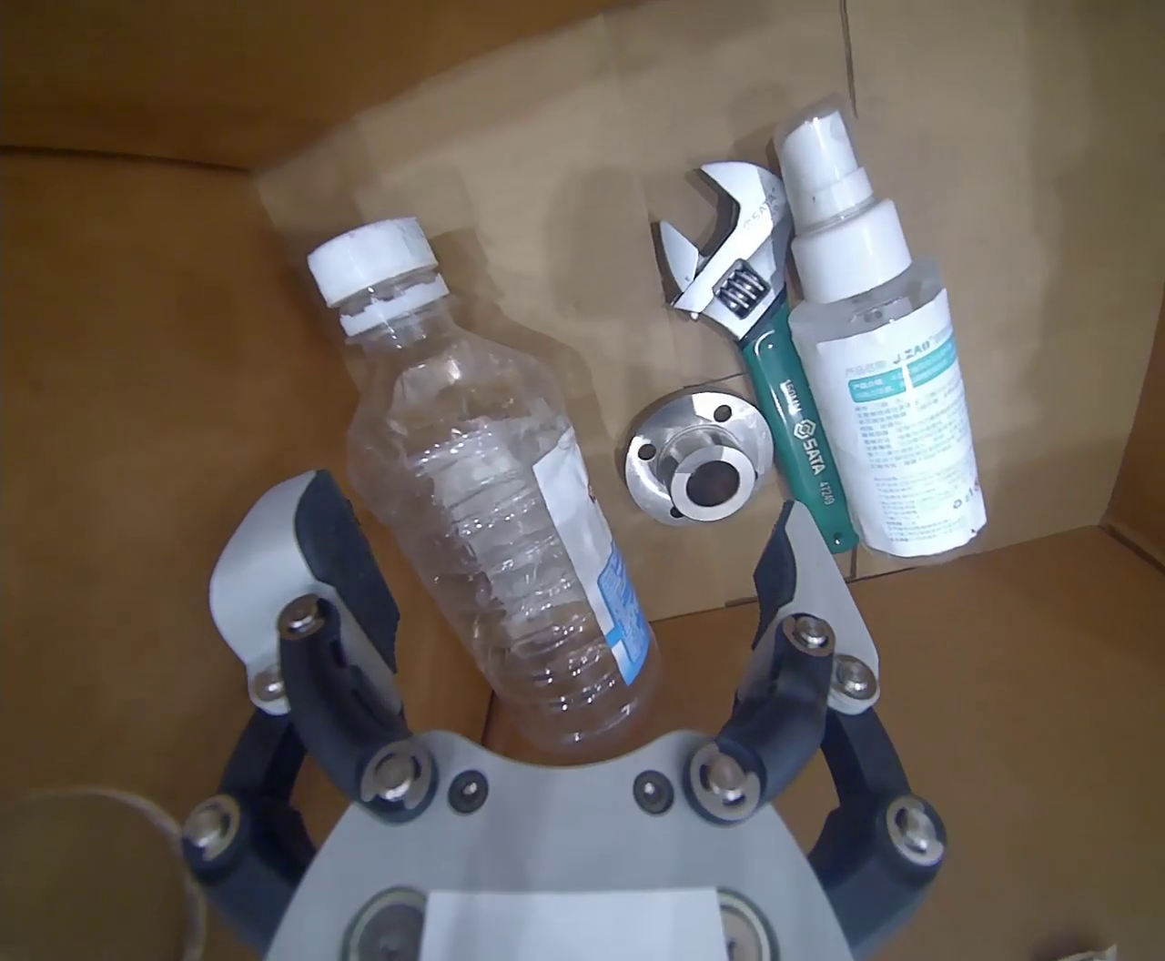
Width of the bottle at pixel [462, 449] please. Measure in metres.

I'd put it at 0.058 metres.

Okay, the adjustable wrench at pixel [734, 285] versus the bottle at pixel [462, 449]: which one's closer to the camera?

The closer one is the bottle.

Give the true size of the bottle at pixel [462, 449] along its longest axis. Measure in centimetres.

Looks like 16.4 centimetres.

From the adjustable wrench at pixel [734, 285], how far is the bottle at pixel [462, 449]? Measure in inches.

About 3.8 inches.

